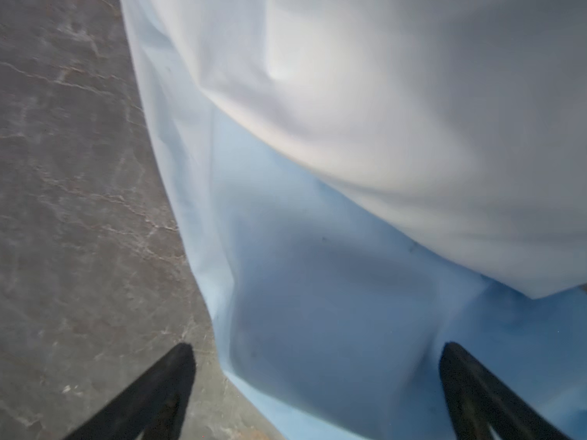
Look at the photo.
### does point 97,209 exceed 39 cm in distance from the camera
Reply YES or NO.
NO

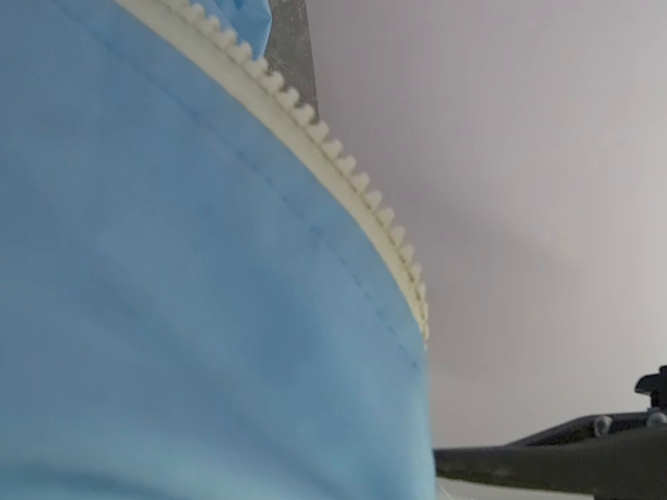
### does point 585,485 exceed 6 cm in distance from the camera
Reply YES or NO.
YES

